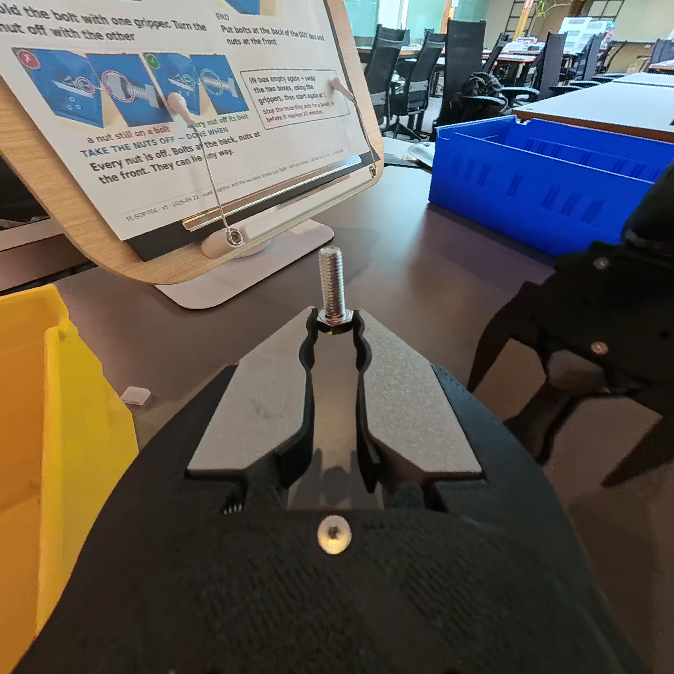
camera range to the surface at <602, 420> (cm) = 13
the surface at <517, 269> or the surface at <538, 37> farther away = surface at <538, 37>
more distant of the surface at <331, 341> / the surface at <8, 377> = surface at <331, 341>
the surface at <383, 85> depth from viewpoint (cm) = 235
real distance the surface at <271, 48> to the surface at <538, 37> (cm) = 767
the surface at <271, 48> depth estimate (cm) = 23
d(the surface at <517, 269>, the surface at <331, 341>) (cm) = 26
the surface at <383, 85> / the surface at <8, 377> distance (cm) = 310
